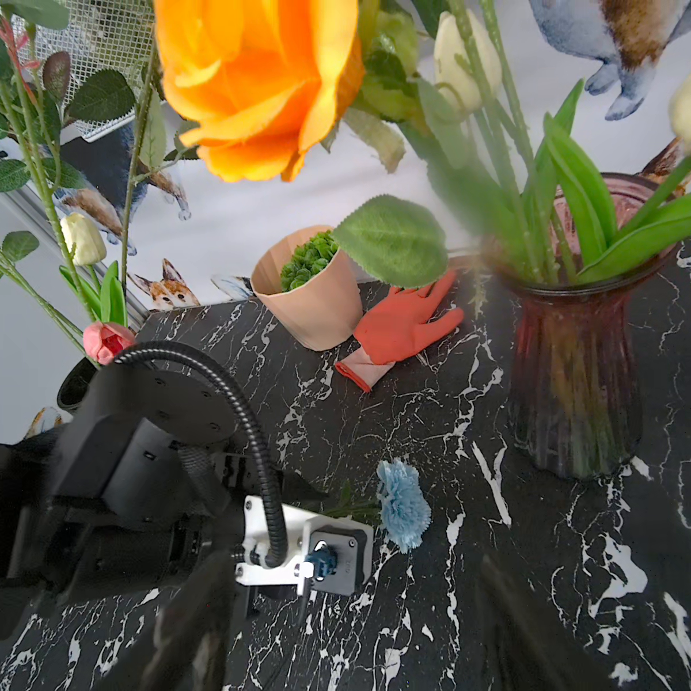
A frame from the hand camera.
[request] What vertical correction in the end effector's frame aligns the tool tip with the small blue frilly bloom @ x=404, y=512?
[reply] The gripper should go 175 mm down.
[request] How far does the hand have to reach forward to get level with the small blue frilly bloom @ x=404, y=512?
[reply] The small blue frilly bloom @ x=404, y=512: 175 mm.
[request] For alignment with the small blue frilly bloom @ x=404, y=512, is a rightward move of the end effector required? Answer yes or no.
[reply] Yes.
